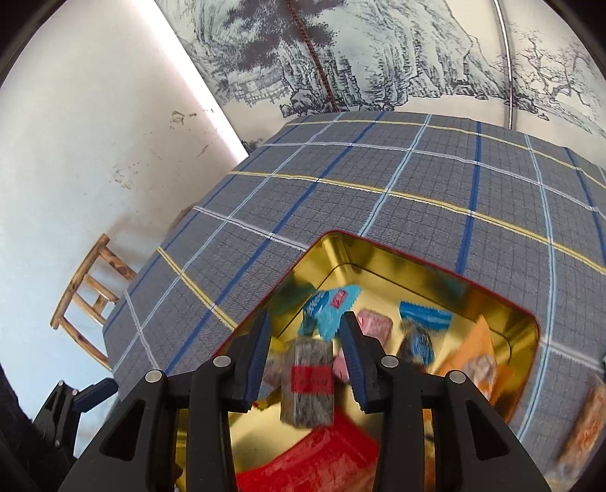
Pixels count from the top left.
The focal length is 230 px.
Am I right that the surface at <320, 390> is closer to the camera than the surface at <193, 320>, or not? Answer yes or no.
yes
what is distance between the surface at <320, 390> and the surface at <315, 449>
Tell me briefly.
About 47 mm apart.
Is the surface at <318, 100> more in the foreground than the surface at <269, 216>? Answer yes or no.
no
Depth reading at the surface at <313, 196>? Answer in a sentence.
It's about 304 mm away.
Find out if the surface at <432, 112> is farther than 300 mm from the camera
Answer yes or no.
yes
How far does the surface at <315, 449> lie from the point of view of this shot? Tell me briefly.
Maybe 115 mm.
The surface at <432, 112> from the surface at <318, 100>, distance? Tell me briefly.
Best guess: 333 mm.
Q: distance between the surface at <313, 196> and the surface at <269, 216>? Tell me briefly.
Best guess: 64 mm.
